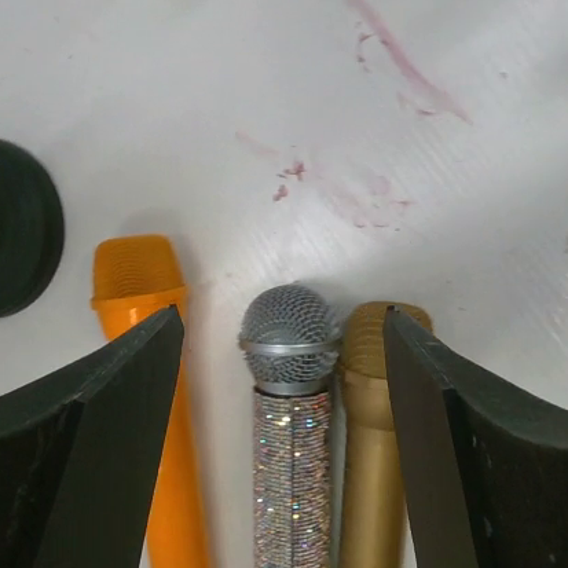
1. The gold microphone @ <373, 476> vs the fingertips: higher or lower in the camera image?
The gold microphone @ <373, 476> is lower in the camera image.
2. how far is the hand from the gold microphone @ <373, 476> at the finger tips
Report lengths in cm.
I'd put it at 13.9 cm.
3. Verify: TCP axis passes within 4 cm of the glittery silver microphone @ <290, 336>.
No
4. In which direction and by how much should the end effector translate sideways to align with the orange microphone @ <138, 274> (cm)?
Roughly 7.7 cm left for the orange microphone @ <138, 274>.
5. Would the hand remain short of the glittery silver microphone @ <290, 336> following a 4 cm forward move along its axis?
Yes
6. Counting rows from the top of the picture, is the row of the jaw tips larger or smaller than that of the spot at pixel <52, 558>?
The row number is smaller for the jaw tips.
